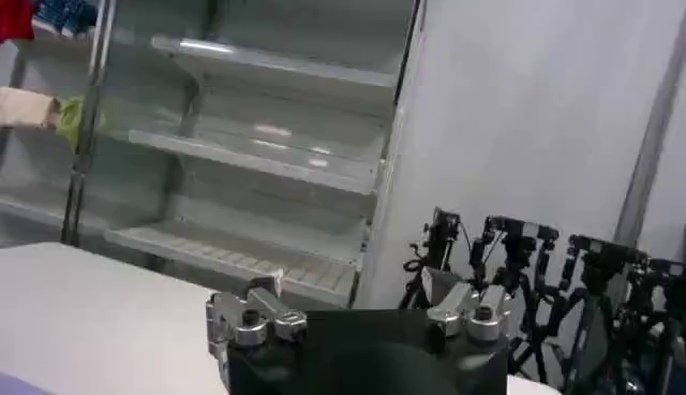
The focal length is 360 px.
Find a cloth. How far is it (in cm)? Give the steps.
Position in the image: (29, 108)
Opposite edges: (28, 126), (30, 91)
Span in the image = √((30 − 28)² + (126 − 91)²) = 35 px
Physical span ≈ 13.1 cm
Distance from the camera = focal length × physical span / span in the image = 360 × 13.1 / 35 = 134.7 cm
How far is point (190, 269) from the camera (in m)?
1.560
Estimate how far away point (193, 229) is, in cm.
153.3
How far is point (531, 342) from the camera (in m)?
1.236
